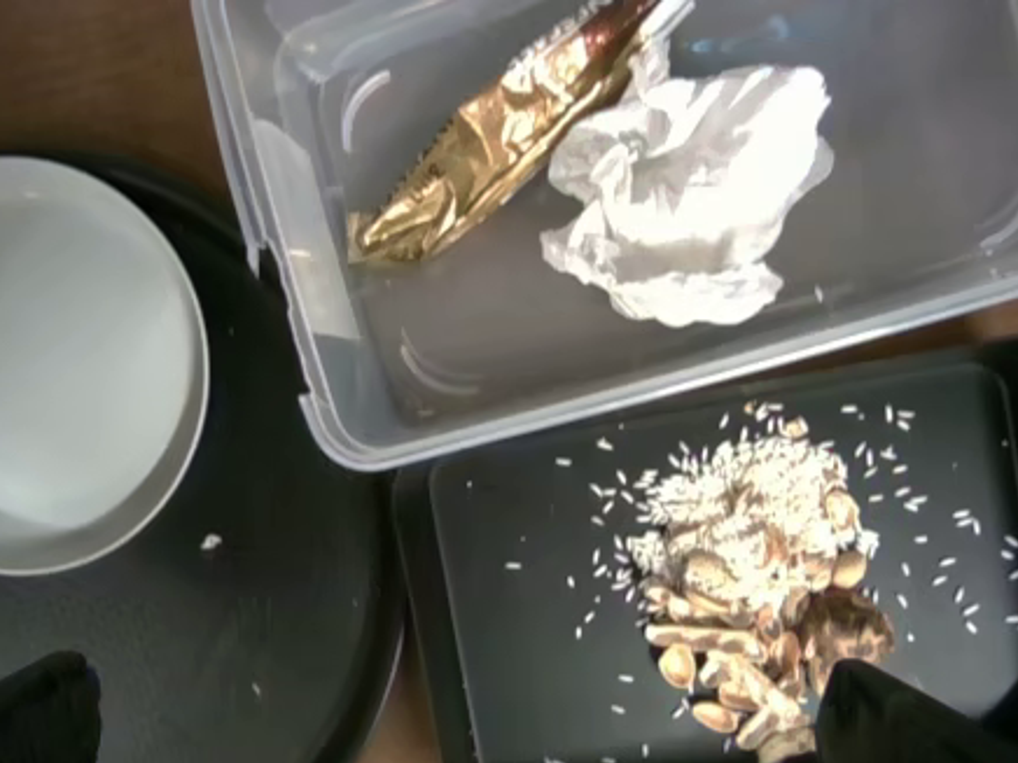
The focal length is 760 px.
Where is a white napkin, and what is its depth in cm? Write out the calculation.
Location: (694, 159)
Edge pixels: (549, 172), (792, 204)
Apparent size = √((792 - 549)² + (204 - 172)²) = 245 px
Physical size ≈ 9.3 cm
Distance from the camera = focal length × physical size / apparent size = 760 × 9.3 / 245 = 28.8 cm
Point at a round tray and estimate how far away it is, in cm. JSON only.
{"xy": [250, 677], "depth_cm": 35.3}
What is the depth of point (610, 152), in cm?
28.8
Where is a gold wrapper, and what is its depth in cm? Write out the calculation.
Location: (496, 129)
Edge pixels: (473, 97), (540, 168)
Apparent size = √((540 - 473)² + (168 - 97)²) = 98 px
Physical size ≈ 4.0 cm
Distance from the camera = focal length × physical size / apparent size = 760 × 4.0 / 98 = 31.0 cm
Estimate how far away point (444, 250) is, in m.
0.34
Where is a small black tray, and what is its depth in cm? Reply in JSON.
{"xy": [998, 444], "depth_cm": 31.7}
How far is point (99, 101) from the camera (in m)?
0.35
